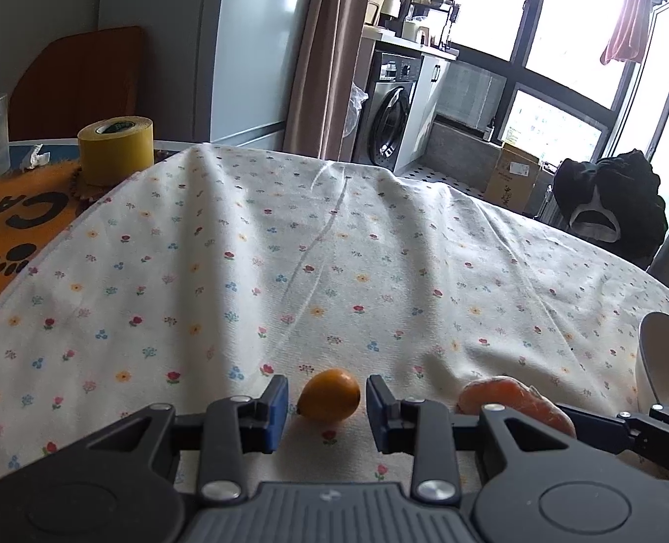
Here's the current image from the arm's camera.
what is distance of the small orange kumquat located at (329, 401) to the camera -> Approximately 154 mm.
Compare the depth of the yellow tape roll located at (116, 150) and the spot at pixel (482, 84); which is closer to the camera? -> The yellow tape roll located at (116, 150) is in front.
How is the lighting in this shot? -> Strong daylight makes the windows overexposed, while the rest of the room is dimmer.
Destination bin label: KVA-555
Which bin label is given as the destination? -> KVA-555
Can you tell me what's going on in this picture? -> Two dark gripper jaws are positioned on either side of a small orange fruit on a flower-patterned cloth, with a washing machine and bright windows in the background.
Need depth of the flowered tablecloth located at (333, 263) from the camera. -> Close to 259 mm.
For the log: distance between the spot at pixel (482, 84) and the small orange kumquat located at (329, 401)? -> Roughly 2805 mm.
